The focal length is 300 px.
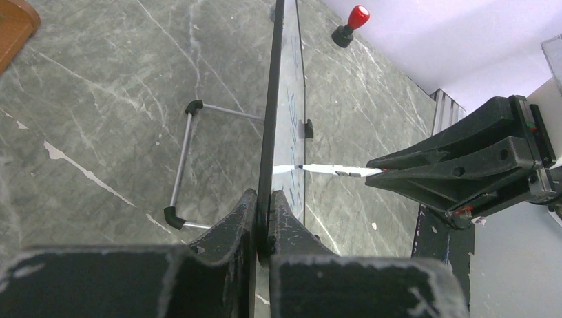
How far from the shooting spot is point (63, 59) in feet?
1.033

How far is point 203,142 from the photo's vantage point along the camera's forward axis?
1.151 feet

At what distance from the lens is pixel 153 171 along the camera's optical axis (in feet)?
1.007

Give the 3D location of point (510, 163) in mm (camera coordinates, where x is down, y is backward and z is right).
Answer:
(3, -198, 154)

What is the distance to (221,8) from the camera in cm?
48.1

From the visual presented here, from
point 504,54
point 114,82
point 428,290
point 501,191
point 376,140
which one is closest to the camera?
point 428,290

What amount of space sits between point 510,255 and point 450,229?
154 mm

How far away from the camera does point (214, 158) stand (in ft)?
1.143

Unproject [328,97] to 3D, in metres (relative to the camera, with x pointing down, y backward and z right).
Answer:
(-0.105, -0.507, 0.080)

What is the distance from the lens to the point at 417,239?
450 millimetres

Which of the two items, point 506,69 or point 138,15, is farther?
point 506,69

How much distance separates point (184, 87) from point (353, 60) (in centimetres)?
37.5

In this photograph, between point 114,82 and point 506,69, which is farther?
point 506,69

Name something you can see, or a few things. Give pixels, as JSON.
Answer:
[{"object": "wire prop", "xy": [181, 160]}]

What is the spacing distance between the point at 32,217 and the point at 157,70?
20.8 centimetres

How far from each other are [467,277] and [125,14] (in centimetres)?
62.5

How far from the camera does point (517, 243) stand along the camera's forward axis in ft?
1.872

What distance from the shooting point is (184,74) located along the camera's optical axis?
38.4 cm
